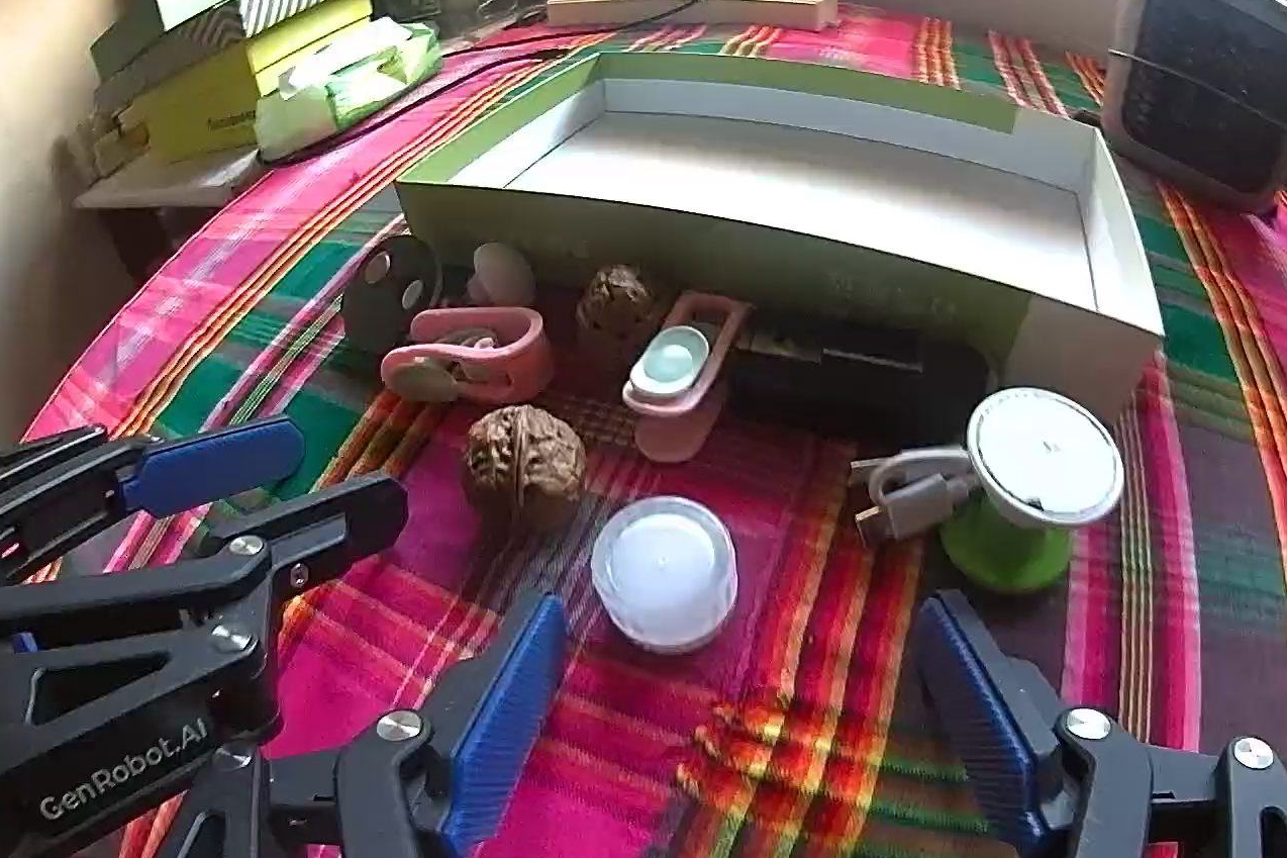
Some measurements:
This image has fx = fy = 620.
### vertically in the picture, does the empty green box at pixel (721, 239) go down or up to reach the white round jar?
(a) up
(b) down
b

### In the picture, does the path from the pink holder at pixel (674, 435) to the white round jar go down or up?
(a) down
(b) up
a

### For the empty green box at pixel (721, 239), the stationary target, which direction must the pink clip be moved horizontally in the image?
(a) right
(b) left
a

### Pick the pink holder at pixel (674, 435) as your reference: is the pink clip to the left or to the right in the frame?
(a) right
(b) left
b

### Toward which side of the image, left or right, must the small heater move to be horizontally centred?
(a) right
(b) left
b

### Consider the small heater. Is the white round jar to its right or its left in the image?
(a) left
(b) right
a

### Is the white round jar more than 1 cm wide?
(a) Yes
(b) No
a

### To reach the small heater in this image, which way should the pink clip go vertically?
(a) down
(b) up
b

